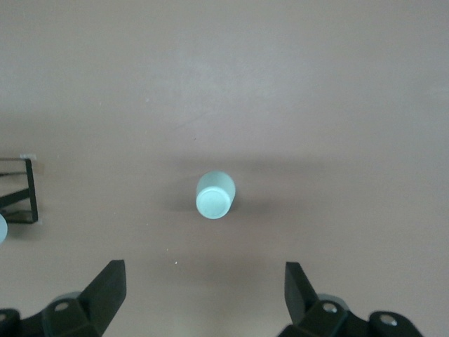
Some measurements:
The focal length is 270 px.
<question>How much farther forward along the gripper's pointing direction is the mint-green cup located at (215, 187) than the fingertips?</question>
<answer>279 millimeters</answer>
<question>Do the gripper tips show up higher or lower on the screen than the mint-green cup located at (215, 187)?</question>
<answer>lower</answer>
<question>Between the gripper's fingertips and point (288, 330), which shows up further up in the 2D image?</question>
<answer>the gripper's fingertips</answer>
